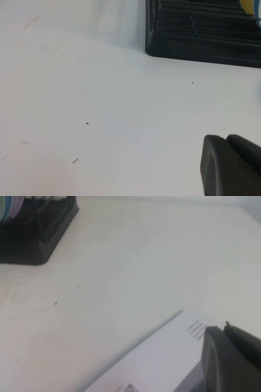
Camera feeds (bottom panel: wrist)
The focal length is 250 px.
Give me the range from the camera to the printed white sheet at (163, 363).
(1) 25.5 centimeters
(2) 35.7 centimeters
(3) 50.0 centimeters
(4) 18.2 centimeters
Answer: (1)
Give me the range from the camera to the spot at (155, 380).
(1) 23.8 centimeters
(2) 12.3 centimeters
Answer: (1)
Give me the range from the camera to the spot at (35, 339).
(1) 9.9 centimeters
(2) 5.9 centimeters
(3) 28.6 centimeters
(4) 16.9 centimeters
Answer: (3)
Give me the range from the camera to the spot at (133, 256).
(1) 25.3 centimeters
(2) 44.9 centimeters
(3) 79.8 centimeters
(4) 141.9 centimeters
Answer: (2)
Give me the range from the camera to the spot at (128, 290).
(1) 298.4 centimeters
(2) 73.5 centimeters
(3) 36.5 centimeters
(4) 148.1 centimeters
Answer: (3)
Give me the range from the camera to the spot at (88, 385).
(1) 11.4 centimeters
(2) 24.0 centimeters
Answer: (2)
